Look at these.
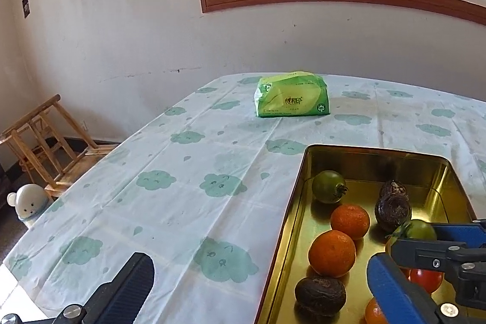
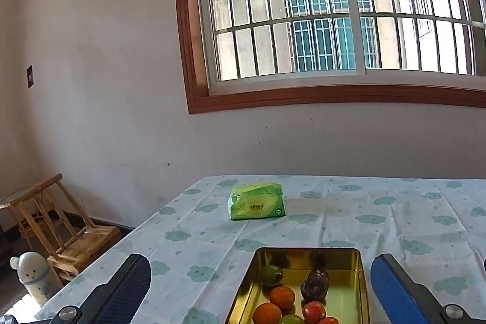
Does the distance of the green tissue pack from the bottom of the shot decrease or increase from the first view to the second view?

decrease

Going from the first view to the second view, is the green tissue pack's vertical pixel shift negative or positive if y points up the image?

negative

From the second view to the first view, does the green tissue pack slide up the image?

yes

